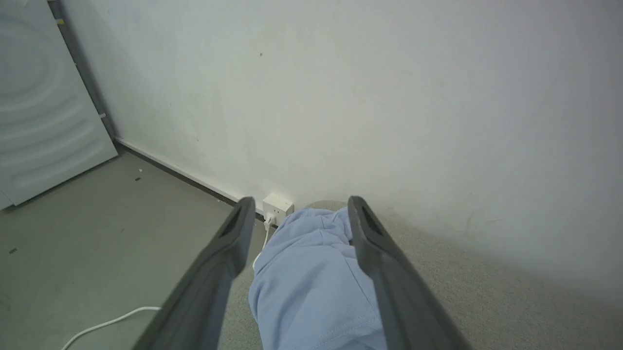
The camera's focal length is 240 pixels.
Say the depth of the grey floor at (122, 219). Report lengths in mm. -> Close to 888 millimetres.
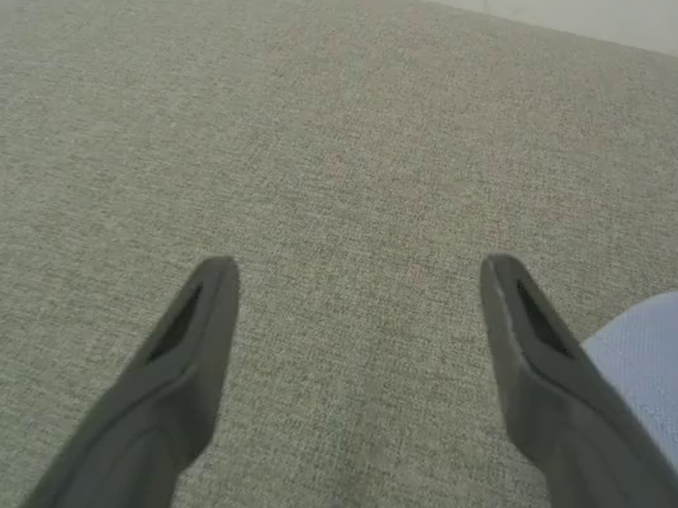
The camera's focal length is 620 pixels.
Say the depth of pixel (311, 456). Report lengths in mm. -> Close to 164 millimetres.
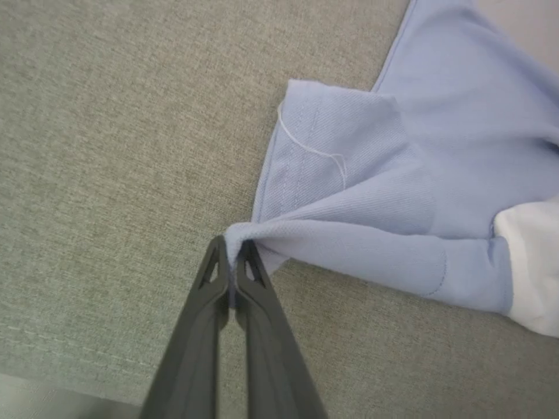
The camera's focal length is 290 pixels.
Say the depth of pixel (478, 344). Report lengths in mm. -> Close to 206 millimetres.
